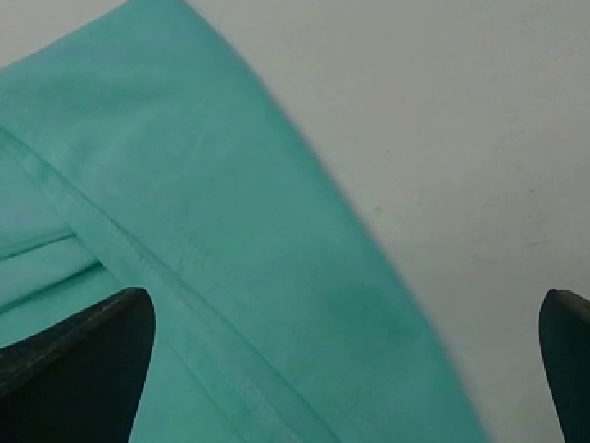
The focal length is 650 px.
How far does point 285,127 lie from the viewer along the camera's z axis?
1.004 feet

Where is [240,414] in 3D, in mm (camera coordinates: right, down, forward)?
(-21, 75, 254)

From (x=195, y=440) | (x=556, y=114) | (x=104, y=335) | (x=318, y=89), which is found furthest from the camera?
(x=318, y=89)

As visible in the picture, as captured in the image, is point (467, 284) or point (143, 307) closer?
point (143, 307)

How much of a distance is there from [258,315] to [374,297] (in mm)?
49

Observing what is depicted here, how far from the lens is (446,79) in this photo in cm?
30.0

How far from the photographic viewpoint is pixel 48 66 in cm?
35.3

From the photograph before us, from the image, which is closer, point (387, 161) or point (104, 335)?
point (104, 335)

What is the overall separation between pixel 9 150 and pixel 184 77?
95 millimetres

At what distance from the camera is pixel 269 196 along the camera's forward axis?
0.957ft

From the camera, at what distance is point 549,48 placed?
0.972 ft

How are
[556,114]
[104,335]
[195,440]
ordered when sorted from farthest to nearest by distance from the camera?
[556,114], [195,440], [104,335]

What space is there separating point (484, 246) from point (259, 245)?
95 mm

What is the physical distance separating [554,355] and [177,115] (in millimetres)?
234

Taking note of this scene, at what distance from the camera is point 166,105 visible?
1.069 ft

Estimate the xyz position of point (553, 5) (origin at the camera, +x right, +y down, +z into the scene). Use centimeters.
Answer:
(12.7, -10.6, 30.7)

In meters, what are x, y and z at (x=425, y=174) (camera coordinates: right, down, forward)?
(0.058, -0.021, 0.281)

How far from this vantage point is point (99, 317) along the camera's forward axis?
0.411 ft

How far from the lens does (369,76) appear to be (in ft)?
1.017

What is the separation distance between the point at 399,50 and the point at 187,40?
0.112 m

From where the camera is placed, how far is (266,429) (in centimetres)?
24.9

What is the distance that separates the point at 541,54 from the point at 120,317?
0.243m

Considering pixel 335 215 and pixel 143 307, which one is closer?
pixel 143 307
